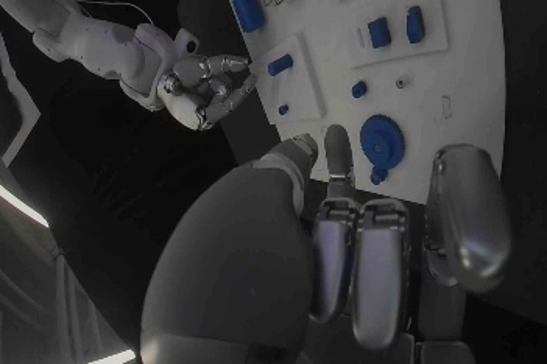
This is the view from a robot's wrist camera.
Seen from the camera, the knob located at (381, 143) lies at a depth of 0.244 metres.
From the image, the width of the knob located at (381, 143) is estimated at 0.053 metres.
